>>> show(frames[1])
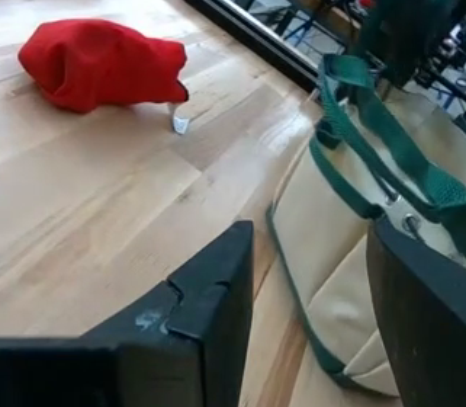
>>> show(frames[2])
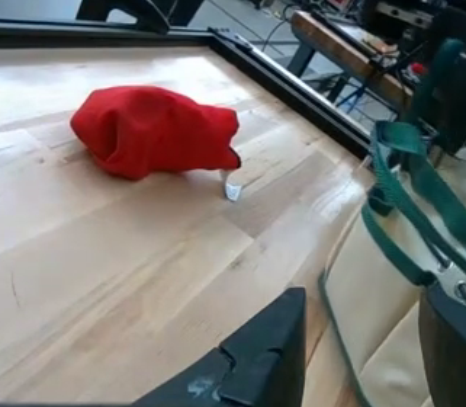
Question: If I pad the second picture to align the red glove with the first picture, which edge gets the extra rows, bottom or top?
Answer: bottom

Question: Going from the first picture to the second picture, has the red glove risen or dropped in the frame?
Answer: dropped

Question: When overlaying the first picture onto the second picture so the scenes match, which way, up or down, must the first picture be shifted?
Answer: down

